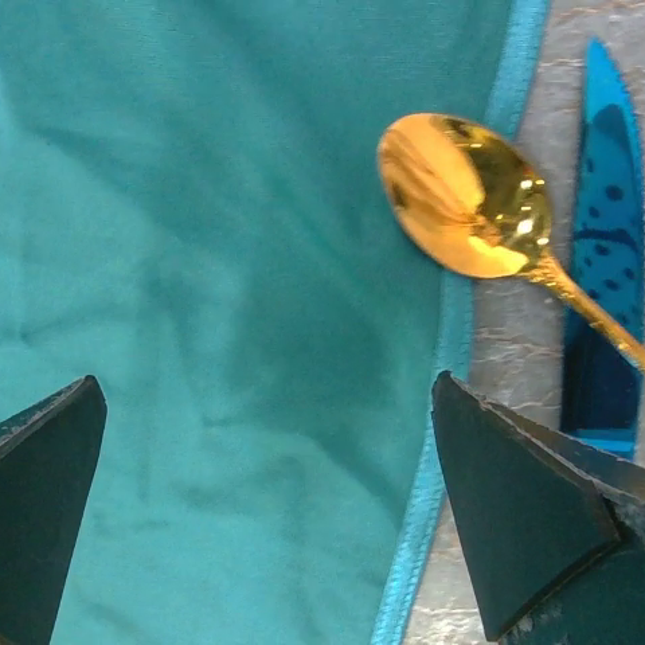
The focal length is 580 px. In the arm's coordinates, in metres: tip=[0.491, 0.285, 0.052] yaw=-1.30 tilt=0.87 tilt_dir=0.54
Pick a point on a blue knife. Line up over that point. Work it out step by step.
Blue knife: pixel (606, 255)
Spot straight below the gripper: (304, 369)
Gap right in the picture ≈ 0.084 m
Gap up in the picture ≈ 0.035 m
Picture right, in the arm's axes = (cos(yaw), sin(yaw)) = (cos(-1.30), sin(-1.30)) = (0.267, -0.964)
Picture up, in the arm's axes = (-sin(yaw), cos(yaw)) = (0.964, 0.267)
Move = gap right × picture right + gap up × picture up = 0.084 × (0.267, -0.964) + 0.035 × (0.964, 0.267) = (0.056, -0.072) m
Target = tip + move = (0.491, 0.285) + (0.056, -0.072) = (0.547, 0.213) m
Length of the move = √(0.056² + (-0.072)²) = 0.091 m
Lined up already (within 0.02 m)? 0.091 ≥ 0.02, so no
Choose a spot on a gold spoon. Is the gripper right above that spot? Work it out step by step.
Gold spoon: pixel (465, 195)
Spot straight below the gripper: (304, 369)
Gap right in the picture ≈ 0.048 m
Gap up in the picture ≈ 0.050 m
Picture right, in the arm's axes = (cos(yaw), sin(yaw)) = (cos(-1.30), sin(-1.30)) = (0.267, -0.964)
Picture up, in the arm's axes = (-sin(yaw), cos(yaw)) = (0.964, 0.267)
Move = gap right × picture right + gap up × picture up = 0.048 × (0.267, -0.964) + 0.050 × (0.964, 0.267) = (0.061, -0.033) m
Target = tip + move = (0.491, 0.285) + (0.061, -0.033) = (0.552, 0.252) m
Length of the move = √(0.061² + (-0.033)²) = 0.069 m
Lined up (within 0.02 m)? 0.069 ≥ 0.02, so no
